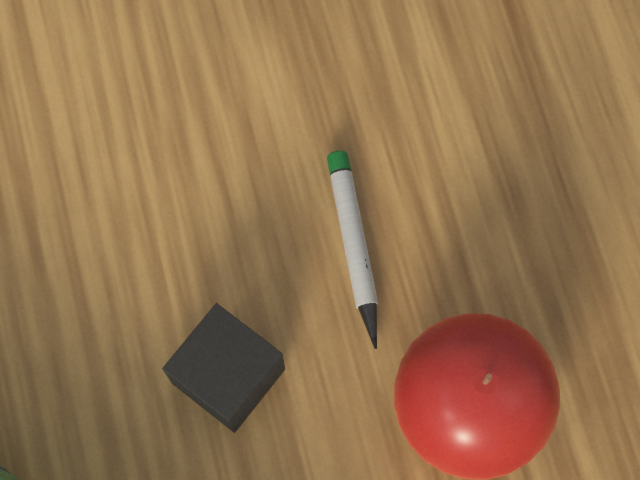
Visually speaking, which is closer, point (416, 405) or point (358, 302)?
point (416, 405)

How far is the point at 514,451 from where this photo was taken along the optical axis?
0.49m

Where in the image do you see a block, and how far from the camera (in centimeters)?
(225, 367), 51.4 centimeters

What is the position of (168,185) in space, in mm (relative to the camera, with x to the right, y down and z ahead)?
(-71, -26, 577)

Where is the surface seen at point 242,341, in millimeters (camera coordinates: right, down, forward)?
(-33, 43, 518)

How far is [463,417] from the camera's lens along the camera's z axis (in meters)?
0.48

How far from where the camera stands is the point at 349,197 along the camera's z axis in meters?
0.56

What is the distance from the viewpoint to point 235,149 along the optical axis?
0.58 meters

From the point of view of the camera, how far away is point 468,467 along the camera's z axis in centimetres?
49.3

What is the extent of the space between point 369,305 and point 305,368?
40mm

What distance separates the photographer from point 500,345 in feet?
1.61

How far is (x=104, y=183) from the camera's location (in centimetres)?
57.7

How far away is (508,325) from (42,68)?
26.0cm

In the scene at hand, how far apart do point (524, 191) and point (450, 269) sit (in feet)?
0.17

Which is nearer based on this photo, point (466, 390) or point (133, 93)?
point (466, 390)

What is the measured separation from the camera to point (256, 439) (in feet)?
1.78

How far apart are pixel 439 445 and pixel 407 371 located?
0.108 feet

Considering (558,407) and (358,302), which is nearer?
(558,407)
